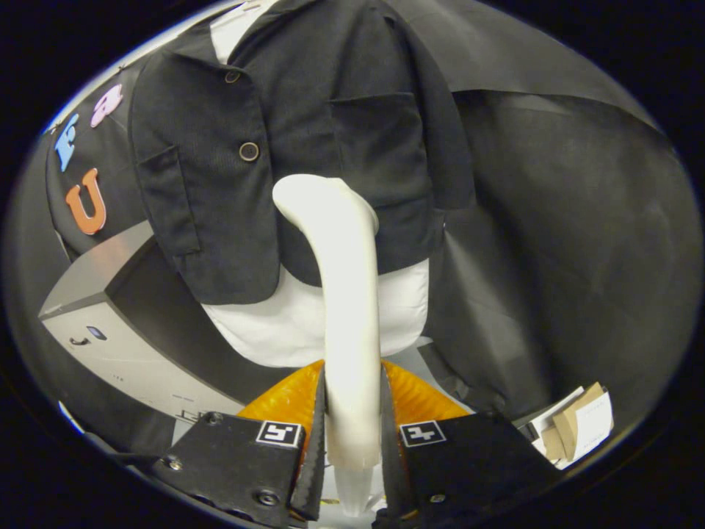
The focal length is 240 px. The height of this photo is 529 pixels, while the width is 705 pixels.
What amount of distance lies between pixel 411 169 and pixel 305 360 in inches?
13.75

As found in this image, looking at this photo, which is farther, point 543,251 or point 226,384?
point 543,251

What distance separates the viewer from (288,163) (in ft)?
0.678

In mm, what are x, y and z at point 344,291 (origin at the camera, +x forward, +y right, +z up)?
(131, -5, -17)

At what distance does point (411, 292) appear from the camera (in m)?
0.298

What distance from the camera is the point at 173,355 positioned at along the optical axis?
0.251 m

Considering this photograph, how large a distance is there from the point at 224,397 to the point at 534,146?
82.9 cm

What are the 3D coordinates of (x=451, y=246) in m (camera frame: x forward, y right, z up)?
(0.807, 0.358, 0.077)

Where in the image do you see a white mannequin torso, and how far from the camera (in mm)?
(277, 323), 300 mm

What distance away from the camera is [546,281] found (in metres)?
0.434

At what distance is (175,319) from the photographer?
0.284 meters

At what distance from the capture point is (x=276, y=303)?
0.284 meters

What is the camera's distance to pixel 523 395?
561 mm

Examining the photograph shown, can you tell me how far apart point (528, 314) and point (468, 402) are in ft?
2.007

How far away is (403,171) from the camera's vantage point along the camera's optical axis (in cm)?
21.9

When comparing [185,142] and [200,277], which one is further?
[200,277]

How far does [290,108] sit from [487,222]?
1.952ft

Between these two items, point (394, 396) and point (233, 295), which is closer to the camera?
point (394, 396)
